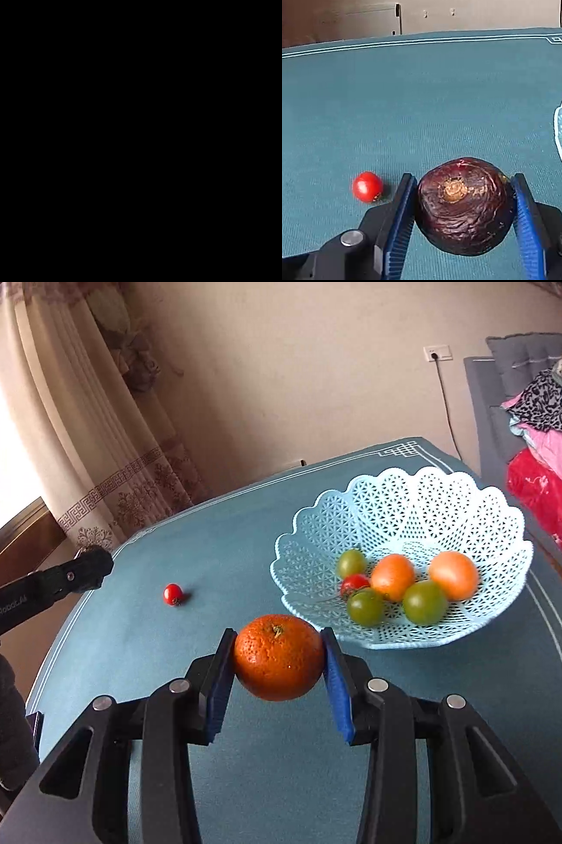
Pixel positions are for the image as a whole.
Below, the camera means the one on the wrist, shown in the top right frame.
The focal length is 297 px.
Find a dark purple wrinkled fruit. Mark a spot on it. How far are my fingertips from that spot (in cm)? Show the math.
Where the fingertips would meet: at (460, 186), depth ~ 13.1 cm
Dark purple wrinkled fruit: at (465, 207), depth ~ 10.2 cm
Ahead = object depth - fingertip depth = 10.2 - 13.1 = -2.9 cm
Right of the fingertips ~ 0.2 cm
Down from the fingertips ~ 0.0 cm
Total distance = sqrt(ahead**2 + right**2 + down**2) = sqrt((-2.9)**2 + 0.2**2 + 0.0**2) = 2.9 cm
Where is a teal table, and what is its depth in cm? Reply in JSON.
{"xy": [320, 120], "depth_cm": 34.5}
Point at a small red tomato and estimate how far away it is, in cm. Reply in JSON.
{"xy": [367, 186], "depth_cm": 25.7}
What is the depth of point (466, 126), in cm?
35.9
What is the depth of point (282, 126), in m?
0.327
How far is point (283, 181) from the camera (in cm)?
26.9
